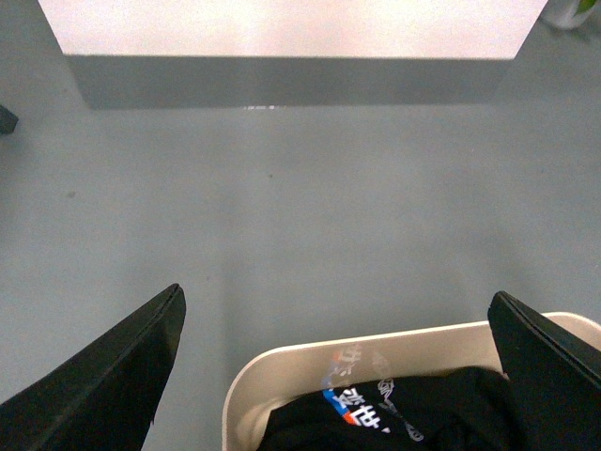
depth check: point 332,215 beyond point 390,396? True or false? True
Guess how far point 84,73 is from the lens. Approximately 0.697 metres
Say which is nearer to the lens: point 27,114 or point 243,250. Point 243,250
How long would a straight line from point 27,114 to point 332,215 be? Approximately 0.656 metres
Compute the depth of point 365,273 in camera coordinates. Approximately 0.617 metres
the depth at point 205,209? Approximately 0.665 metres
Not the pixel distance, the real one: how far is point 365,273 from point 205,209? Approximately 0.300 metres
